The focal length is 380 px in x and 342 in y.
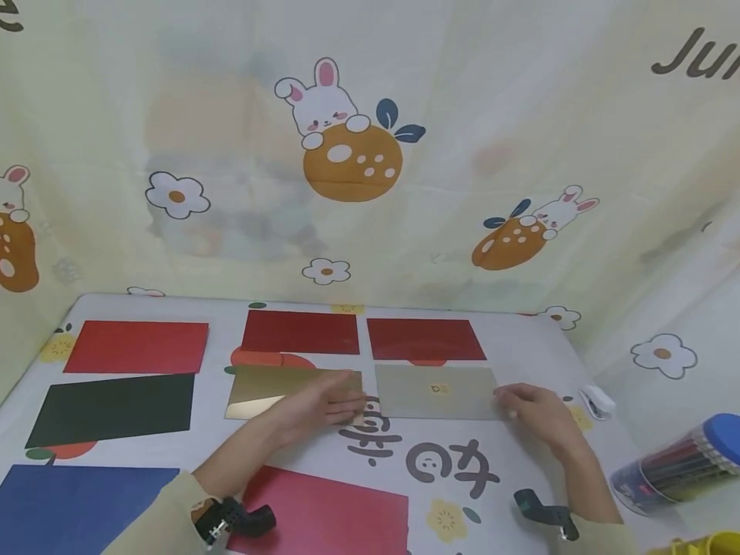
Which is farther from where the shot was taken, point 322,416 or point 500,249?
point 500,249

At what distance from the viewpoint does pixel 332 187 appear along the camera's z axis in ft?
1.776

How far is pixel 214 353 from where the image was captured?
0.657 metres

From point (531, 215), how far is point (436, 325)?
0.998 ft

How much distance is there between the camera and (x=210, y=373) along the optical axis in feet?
2.053

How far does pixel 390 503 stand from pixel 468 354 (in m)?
0.341

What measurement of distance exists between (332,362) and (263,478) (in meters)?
0.238

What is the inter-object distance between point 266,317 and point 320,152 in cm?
40.5

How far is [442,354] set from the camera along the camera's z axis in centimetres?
75.0

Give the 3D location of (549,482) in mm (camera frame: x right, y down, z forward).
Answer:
(263, 336, 591)

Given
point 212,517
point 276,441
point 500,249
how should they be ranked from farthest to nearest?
point 500,249, point 276,441, point 212,517

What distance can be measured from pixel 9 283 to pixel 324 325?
51.3 centimetres

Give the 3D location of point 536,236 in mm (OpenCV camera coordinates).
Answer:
(285, -79, 691)

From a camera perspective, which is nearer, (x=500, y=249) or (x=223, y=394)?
(x=223, y=394)

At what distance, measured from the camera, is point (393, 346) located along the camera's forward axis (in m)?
0.749

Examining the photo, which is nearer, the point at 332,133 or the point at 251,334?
the point at 332,133

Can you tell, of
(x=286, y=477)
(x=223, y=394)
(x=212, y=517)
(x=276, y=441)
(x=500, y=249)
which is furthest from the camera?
(x=500, y=249)

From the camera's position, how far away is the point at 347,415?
577 mm

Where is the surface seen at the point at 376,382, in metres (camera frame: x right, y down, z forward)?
(0.010, 0.207, 0.676)

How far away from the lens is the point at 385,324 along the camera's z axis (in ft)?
2.580

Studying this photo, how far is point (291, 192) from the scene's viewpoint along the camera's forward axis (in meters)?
0.545

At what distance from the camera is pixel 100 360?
59.4cm

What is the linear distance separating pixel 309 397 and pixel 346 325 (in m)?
0.294
